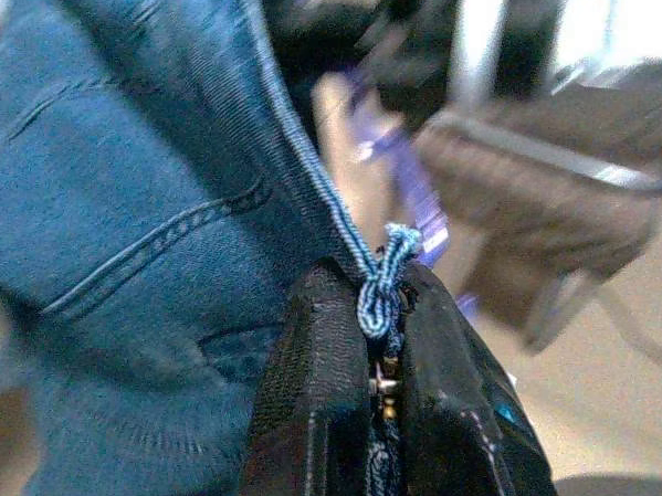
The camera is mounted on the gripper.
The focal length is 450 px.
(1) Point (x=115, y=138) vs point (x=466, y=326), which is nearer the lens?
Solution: point (x=466, y=326)
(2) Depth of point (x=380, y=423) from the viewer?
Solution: 70 mm
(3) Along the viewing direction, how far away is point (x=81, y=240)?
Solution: 139 mm
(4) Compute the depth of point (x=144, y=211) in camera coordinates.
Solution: 134 mm
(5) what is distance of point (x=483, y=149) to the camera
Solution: 718 mm
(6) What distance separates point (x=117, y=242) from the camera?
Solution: 135 mm
